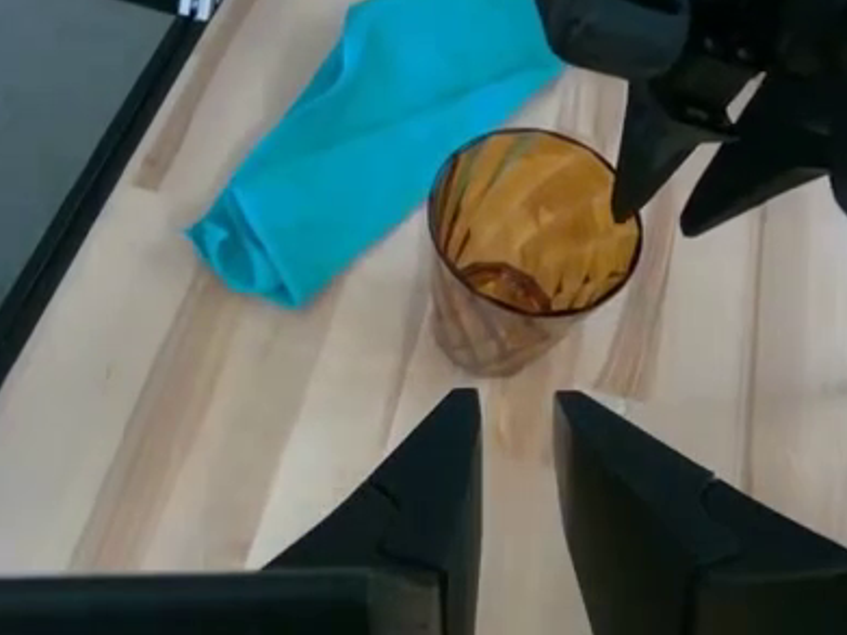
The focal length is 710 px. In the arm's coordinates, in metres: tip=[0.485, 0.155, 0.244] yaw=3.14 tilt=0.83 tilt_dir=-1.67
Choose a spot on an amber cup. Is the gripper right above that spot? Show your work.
Amber cup: pixel (536, 248)
Where the gripper would land: (434, 582)
Gap right in the image: about 0.045 m
Gap up in the image: about 0.156 m
Image right, in the arm's axes = (cos(yaw), sin(yaw)) = (cos(3.14), sin(3.14)) = (-1.000, 0.002)
Image up, in the arm's axes = (-sin(yaw), cos(yaw)) = (-0.002, -1.000)
Move = gap right * image right + gap up * image up = 0.045 * (-1.000, 0.002) + 0.156 * (-0.002, -1.000) = (-0.045, -0.156) m
Target = tip + move = (0.485, 0.155) + (-0.045, -0.156) = (0.440, -0.001) m
Distance to move = sqrt((-0.045)^2 + (-0.156)^2) = 0.162 m
Lined up (within 0.02 m)? 0.162 >= 0.02, so no
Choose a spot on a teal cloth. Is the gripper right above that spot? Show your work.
Teal cloth: pixel (438, 63)
Where the gripper would land: (434, 582)
Gap right in the image: about -0.005 m
Gap up in the image: about 0.299 m
Image right, in the arm's axes = (cos(yaw), sin(yaw)) = (cos(3.14), sin(3.14)) = (-1.000, 0.002)
Image up, in the arm's axes = (-sin(yaw), cos(yaw)) = (-0.002, -1.000)
Move = gap right * image right + gap up * image up = -0.005 * (-1.000, 0.002) + 0.299 * (-0.002, -1.000) = (0.004, -0.299) m
Target = tip + move = (0.485, 0.155) + (0.004, -0.299) = (0.489, -0.144) m
Distance to move = sqrt(0.004^2 + (-0.299)^2) = 0.299 m
Lined up (within 0.02 m)? 0.299 >= 0.02, so no
